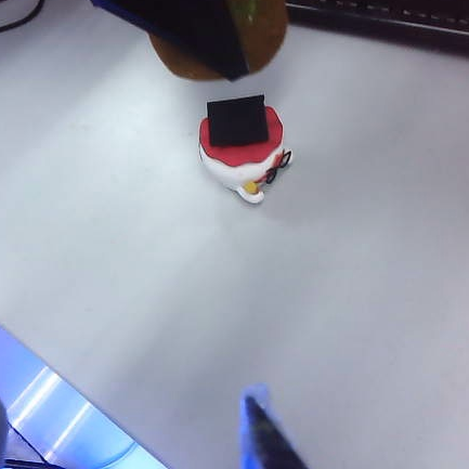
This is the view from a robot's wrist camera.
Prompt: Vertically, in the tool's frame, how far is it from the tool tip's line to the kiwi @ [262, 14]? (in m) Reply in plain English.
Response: Approximately 0.037 m up.

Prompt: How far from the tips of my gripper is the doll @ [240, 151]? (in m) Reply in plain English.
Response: It's 0.219 m.

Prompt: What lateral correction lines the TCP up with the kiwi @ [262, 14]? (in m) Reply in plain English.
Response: 0.050 m right, roughly.

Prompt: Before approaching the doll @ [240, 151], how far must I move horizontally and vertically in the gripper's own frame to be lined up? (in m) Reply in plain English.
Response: Move the gripper 0.048 m right and 0.044 m down.

